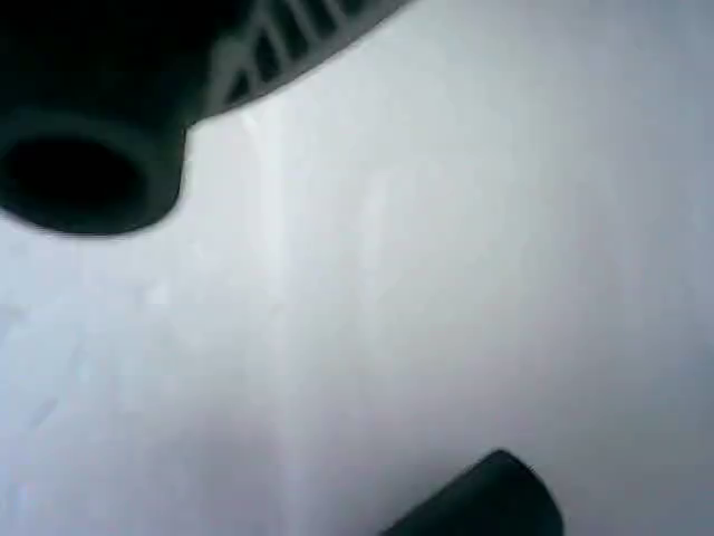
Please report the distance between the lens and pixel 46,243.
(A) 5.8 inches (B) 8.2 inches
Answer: B
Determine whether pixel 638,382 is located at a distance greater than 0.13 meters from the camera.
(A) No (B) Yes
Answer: B
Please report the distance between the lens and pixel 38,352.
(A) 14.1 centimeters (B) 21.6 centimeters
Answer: B
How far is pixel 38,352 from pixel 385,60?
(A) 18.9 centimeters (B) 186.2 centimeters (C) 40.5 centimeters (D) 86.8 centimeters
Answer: A
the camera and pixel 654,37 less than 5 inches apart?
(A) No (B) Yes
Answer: A
